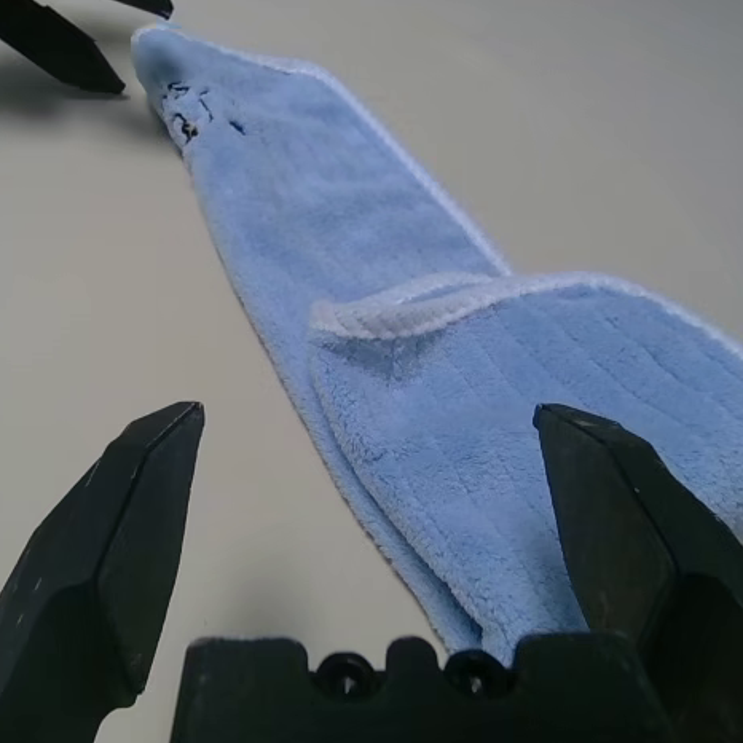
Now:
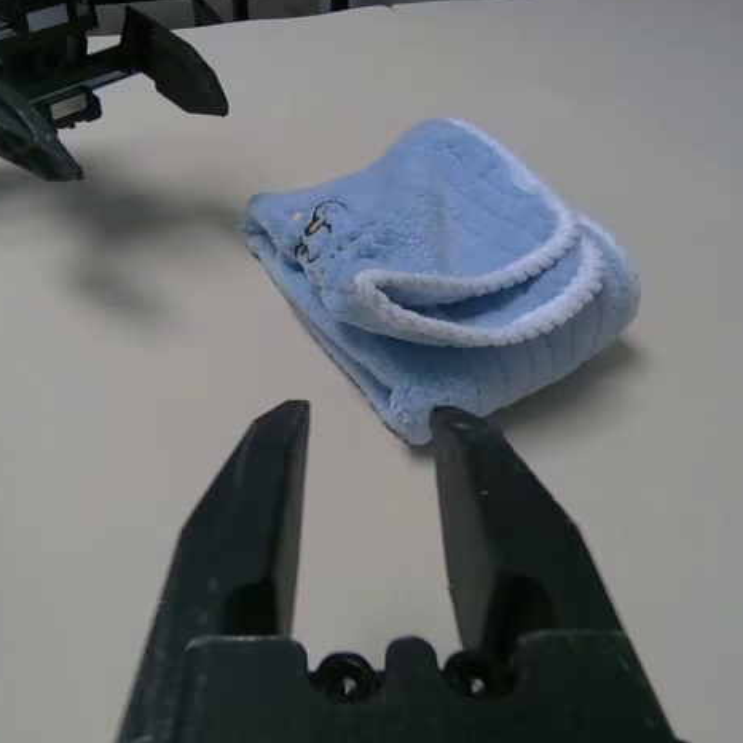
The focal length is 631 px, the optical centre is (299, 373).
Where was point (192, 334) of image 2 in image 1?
[71, 275]
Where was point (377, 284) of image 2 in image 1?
moved
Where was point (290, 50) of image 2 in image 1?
out of view
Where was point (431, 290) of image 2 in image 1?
moved
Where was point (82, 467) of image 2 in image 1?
out of view
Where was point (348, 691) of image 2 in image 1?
on the gripper
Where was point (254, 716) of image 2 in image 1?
on the gripper
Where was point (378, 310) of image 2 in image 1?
moved
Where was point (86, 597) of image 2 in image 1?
out of view
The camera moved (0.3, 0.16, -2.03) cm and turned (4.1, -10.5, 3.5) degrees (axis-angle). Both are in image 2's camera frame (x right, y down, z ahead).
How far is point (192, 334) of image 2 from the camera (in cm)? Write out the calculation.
In image 1: (71, 275)
Lens distortion: small
Without the rotation = (71, 275) rotated by (-4.1, 10.5, -3.5) degrees = (192, 334)
Disparity in x = 192 - 192 = 0 px, too small to triangulate
Depth ~ 29.4 cm
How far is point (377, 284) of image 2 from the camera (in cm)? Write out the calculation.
In image 1: it moved, so can't triangulate
Depth ~ 21.5 cm
